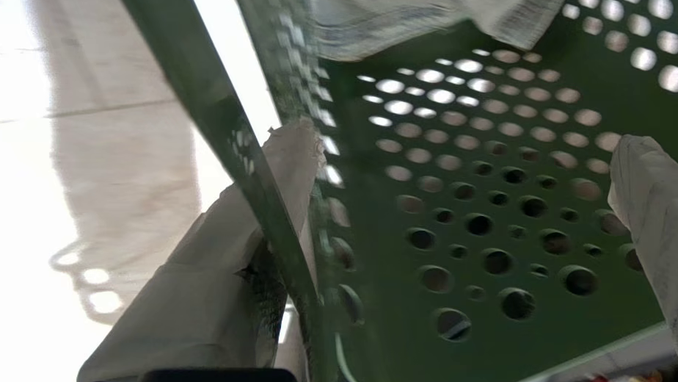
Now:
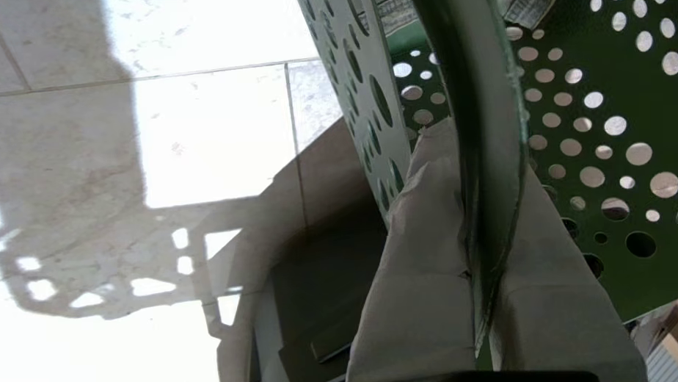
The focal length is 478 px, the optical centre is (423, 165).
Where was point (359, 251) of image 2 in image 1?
hidden
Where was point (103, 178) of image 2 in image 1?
[166, 193]
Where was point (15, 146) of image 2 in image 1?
[89, 161]
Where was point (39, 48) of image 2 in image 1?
[114, 68]
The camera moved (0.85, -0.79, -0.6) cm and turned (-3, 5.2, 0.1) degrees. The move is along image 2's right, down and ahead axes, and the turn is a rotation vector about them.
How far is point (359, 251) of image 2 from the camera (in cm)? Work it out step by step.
Same point in image 1: hidden, so can't triangulate
Depth ~ 50.7 cm
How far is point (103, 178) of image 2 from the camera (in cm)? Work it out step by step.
Same point in image 1: (166, 193)
Lens distortion: small
With the camera's turn undone = (166, 193) rotated by (3, -5.2, -0.1) degrees = (108, 169)
Parallax in y = 169 - 178 = -9 px, too small to triangulate
Depth ~ 45.2 cm
